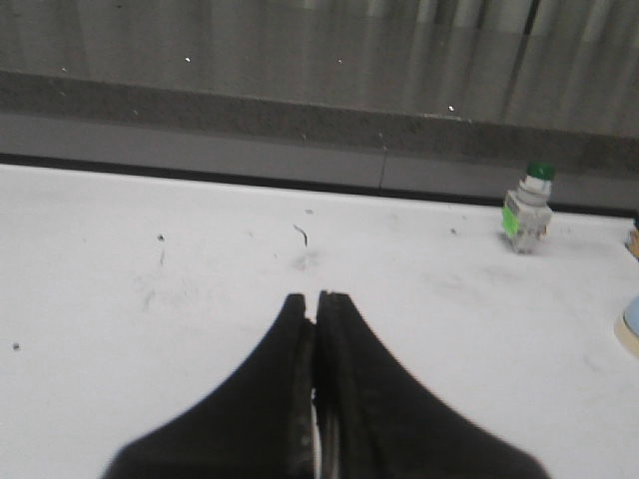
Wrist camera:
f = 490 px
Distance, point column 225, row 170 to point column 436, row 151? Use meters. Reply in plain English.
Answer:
The Euclidean distance from point column 225, row 170 to point column 436, row 151 measures 0.228 m.
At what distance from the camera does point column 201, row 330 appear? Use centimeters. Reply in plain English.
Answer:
Looking through the camera, point column 201, row 330 is about 34.1 cm away.
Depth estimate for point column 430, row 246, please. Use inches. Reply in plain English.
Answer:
The depth of point column 430, row 246 is 18.4 in.
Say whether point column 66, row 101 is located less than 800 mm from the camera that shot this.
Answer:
Yes.
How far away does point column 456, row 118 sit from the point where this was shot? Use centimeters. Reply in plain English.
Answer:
In this image, the depth of point column 456, row 118 is roughly 50.2 cm.
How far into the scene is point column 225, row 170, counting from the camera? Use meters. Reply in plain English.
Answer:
Looking through the camera, point column 225, row 170 is about 0.533 m away.
